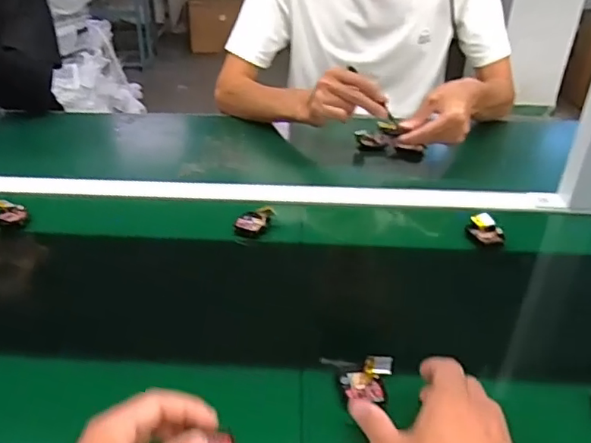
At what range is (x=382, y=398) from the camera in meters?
0.454

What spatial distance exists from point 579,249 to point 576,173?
9.9 centimetres

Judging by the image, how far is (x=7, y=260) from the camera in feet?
3.794

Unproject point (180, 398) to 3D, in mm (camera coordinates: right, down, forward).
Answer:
(-77, 119, 363)

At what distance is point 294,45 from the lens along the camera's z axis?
0.999 metres

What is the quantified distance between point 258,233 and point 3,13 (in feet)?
2.251

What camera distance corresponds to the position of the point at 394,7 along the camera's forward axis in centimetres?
93.8

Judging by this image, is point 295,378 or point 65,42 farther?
point 65,42

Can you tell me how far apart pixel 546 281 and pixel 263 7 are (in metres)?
0.638

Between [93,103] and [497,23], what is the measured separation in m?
1.140

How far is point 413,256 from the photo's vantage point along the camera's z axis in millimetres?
1065

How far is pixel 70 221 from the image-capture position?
2.289ft

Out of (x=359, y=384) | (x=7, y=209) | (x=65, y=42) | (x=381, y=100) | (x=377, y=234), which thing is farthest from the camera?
(x=65, y=42)

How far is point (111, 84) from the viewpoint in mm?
1720

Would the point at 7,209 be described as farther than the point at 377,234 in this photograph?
No

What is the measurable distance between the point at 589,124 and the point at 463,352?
503 millimetres

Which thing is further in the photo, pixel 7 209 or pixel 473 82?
pixel 473 82

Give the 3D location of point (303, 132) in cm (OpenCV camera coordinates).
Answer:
(1.4, -17.4, 106.8)

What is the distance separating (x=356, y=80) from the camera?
2.562ft

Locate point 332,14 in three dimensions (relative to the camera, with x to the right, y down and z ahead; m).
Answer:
(0.064, -0.362, 0.960)

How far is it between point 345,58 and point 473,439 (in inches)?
30.54

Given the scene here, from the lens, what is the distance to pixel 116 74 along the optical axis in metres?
1.814

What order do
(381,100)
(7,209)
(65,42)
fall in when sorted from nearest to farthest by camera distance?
(7,209)
(381,100)
(65,42)
